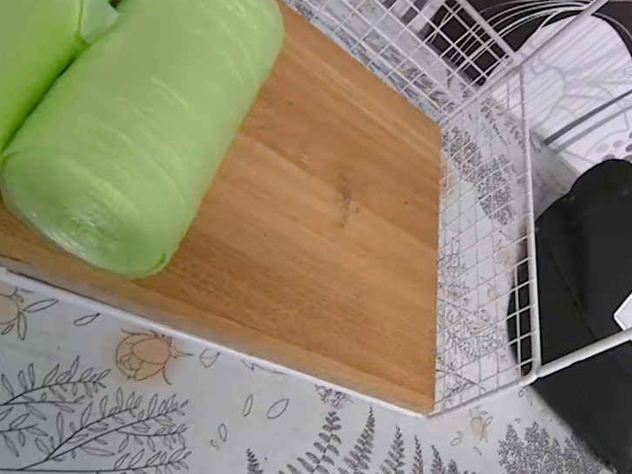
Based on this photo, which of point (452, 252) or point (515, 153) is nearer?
point (452, 252)

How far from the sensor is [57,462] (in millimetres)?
211

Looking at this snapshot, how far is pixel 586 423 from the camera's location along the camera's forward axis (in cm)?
36.3

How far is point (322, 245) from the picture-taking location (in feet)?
0.984

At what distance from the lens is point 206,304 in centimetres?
25.1

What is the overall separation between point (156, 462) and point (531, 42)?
1.350 feet

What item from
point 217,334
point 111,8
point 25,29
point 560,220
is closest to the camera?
point 25,29

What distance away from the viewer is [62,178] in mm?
198

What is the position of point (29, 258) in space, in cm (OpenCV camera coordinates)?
(-8.8, 0.9, 22.4)

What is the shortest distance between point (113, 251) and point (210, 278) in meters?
0.049

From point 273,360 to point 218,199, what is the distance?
0.227ft

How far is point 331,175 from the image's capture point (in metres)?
0.323

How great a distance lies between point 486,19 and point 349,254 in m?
0.258

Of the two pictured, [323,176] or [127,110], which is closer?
[127,110]

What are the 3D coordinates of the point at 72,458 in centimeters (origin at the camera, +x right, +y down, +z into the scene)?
(-7.6, 7.0, 21.4)

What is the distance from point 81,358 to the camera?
0.229 metres

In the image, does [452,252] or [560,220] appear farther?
[560,220]

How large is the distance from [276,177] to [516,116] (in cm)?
30.4

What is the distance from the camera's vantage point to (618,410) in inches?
15.30

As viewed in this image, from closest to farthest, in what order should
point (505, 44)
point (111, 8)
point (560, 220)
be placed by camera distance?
point (111, 8), point (560, 220), point (505, 44)

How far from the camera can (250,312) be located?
261 millimetres

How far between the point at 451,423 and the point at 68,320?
19.3 cm

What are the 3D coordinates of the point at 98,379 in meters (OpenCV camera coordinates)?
(-0.072, 0.049, 0.229)
